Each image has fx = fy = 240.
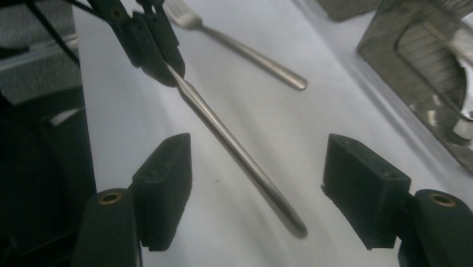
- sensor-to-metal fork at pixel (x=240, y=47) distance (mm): 245
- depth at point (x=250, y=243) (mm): 167
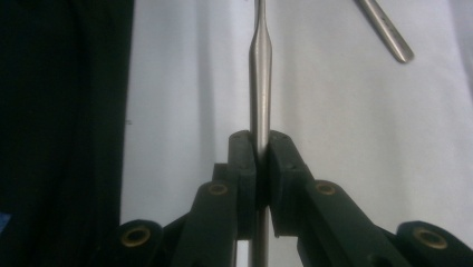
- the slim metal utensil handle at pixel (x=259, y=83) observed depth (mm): 90
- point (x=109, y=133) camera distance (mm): 144
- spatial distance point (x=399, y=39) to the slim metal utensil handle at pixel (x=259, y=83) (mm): 151
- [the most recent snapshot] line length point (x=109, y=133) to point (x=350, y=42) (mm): 174
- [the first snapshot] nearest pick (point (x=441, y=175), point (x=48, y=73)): point (x=441, y=175)
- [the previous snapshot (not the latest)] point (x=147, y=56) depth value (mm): 134
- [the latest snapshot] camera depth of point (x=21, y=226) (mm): 145
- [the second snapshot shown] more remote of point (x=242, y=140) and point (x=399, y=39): point (x=399, y=39)
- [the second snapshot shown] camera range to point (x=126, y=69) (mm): 155
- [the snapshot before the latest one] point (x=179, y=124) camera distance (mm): 210
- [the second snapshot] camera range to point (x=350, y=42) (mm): 173
